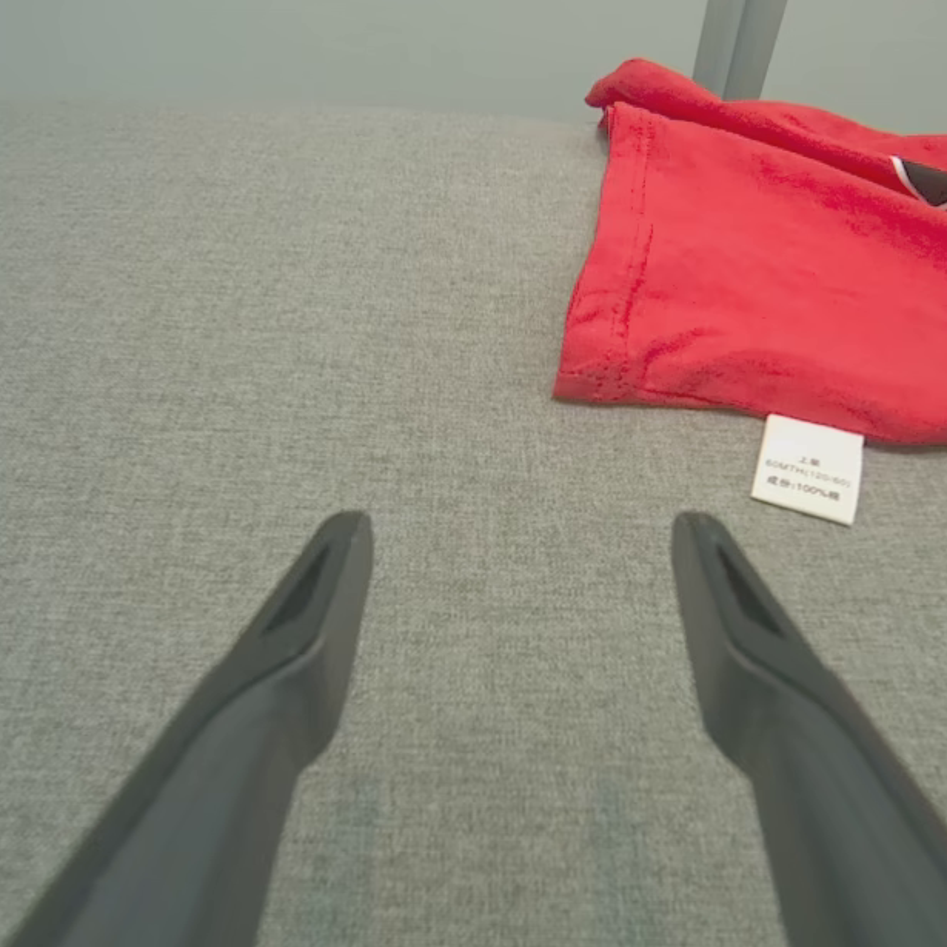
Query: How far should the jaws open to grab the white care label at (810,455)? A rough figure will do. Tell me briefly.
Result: The white care label at (810,455) is roughly 0.03 m across.
